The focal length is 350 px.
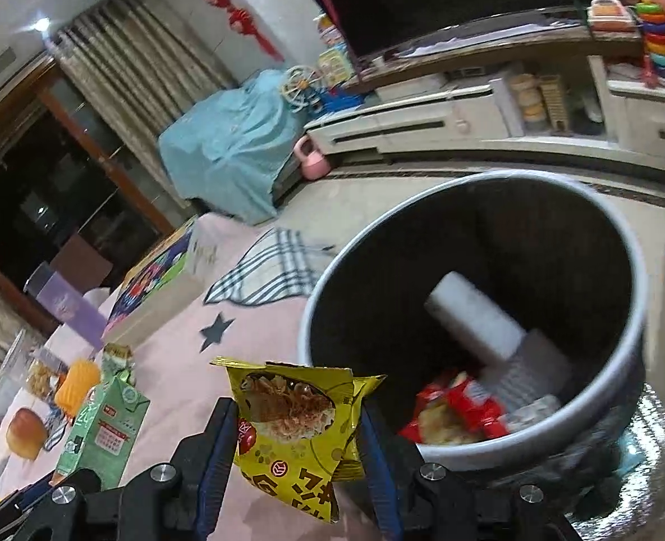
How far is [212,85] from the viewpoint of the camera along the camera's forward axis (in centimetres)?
238.6

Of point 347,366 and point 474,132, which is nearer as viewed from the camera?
point 347,366

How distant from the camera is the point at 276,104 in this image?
5.708 feet

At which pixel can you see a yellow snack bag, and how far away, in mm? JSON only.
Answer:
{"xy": [296, 427], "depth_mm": 102}

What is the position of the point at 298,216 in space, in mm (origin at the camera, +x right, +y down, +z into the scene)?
(-169, -278, 1737)

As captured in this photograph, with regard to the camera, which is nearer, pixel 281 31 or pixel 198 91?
pixel 281 31

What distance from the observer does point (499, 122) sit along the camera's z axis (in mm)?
989

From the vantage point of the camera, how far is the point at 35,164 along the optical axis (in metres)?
2.29

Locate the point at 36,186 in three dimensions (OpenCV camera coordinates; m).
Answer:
(-2.793, -0.950, 2.369)

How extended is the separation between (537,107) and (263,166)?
1.36 m

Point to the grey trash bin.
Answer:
(619,380)

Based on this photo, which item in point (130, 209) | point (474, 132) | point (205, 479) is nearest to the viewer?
point (205, 479)

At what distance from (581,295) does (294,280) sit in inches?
9.49

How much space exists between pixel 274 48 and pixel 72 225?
265.5 centimetres

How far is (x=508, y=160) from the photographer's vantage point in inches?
42.83

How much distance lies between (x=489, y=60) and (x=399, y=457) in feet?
3.89

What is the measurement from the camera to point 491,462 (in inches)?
3.84

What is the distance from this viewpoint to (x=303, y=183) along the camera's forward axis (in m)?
2.02

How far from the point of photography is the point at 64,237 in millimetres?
2758
